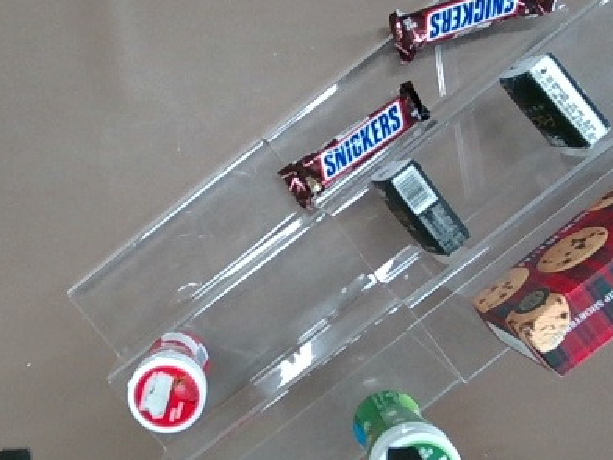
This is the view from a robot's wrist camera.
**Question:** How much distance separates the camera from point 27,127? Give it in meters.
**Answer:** 0.559 meters

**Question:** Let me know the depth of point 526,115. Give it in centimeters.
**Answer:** 53.0 centimeters

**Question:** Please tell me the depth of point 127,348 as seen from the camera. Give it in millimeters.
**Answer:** 577 millimeters

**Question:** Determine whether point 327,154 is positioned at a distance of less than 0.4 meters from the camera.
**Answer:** no

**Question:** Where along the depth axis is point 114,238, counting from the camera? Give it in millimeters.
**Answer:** 574 millimeters

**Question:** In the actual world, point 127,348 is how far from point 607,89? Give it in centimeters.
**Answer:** 48.9 centimeters

